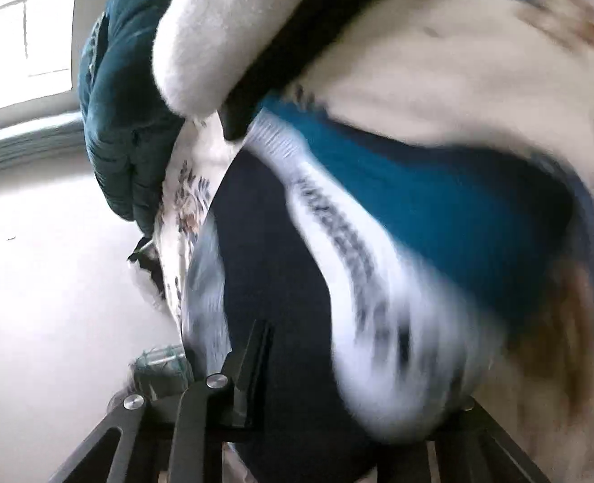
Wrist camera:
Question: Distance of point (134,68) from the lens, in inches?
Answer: about 14.3 in

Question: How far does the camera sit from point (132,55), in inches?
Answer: about 14.3 in

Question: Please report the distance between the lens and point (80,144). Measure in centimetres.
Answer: about 150.3 cm

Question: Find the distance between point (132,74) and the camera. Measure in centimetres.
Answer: about 36.6 cm

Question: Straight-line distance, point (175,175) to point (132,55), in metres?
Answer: about 0.322 m

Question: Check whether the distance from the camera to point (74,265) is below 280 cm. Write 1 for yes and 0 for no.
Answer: 1

